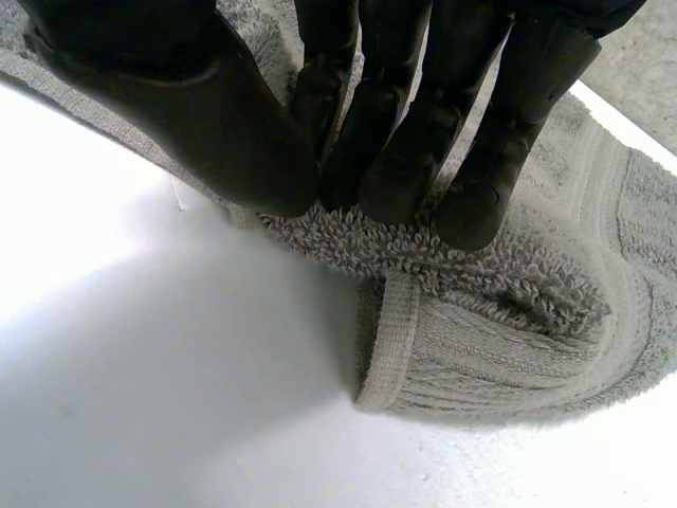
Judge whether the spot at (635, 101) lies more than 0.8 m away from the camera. no
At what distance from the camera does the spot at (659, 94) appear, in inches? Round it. 20
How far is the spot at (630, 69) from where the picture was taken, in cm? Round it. 53
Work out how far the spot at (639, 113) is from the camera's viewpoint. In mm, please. 534
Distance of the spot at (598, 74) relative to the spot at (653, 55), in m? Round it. 0.06
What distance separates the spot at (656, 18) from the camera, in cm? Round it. 50
